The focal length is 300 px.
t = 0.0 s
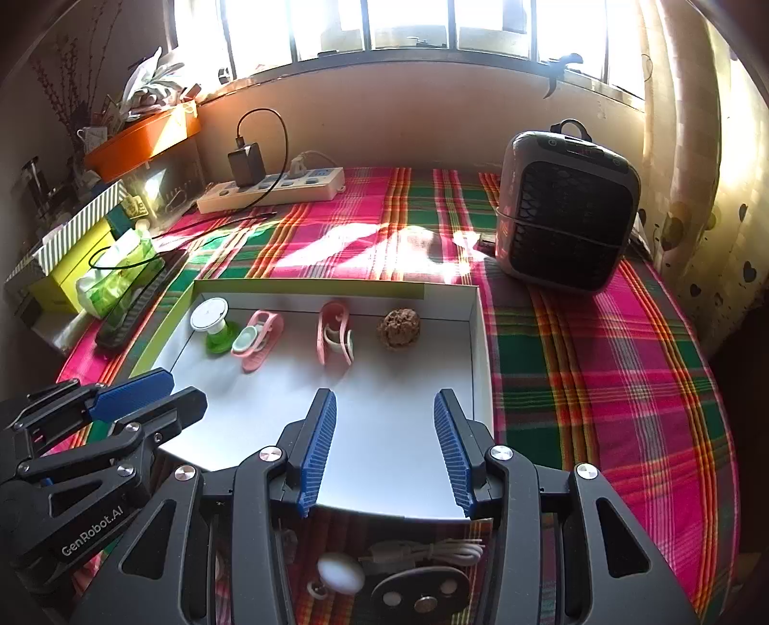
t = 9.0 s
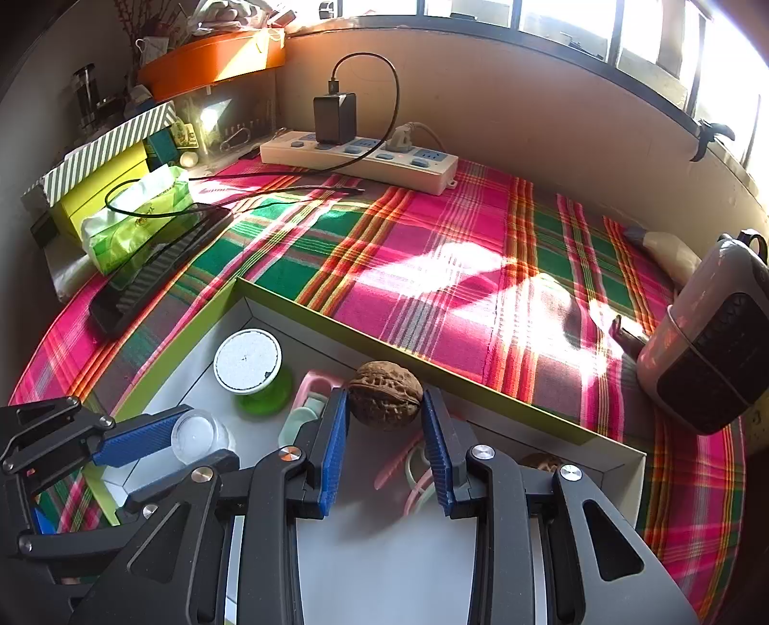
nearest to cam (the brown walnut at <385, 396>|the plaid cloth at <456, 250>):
the brown walnut
